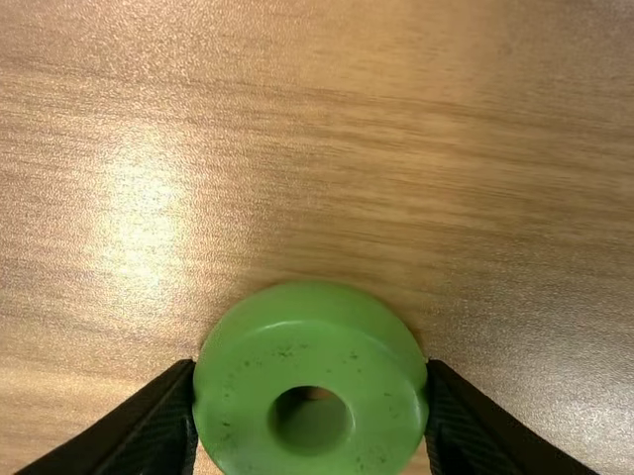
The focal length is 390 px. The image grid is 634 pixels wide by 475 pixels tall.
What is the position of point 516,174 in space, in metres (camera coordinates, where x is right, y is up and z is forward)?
(0.046, 0.014, 0.085)

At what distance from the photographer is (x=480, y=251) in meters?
0.090

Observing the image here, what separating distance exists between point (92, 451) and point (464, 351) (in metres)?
0.083

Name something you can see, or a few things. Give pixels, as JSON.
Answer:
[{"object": "light green ring", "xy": [307, 341]}]

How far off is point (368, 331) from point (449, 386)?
0.019 metres

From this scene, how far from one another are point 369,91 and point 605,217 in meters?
0.061

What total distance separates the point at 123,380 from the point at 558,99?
4.94 inches

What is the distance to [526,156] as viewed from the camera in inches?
3.32

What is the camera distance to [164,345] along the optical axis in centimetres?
10.0

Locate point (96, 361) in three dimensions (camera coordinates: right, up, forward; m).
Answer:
(-0.057, -0.033, 0.102)

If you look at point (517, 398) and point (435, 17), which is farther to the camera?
point (517, 398)

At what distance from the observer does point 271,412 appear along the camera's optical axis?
3.39 inches

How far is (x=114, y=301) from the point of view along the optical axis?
9.7 cm

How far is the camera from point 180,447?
81 mm

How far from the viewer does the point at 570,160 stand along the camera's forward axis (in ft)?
0.276

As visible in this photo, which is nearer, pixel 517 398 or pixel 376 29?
pixel 376 29

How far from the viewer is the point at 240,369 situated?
0.080 m

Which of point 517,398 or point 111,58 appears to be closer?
point 111,58
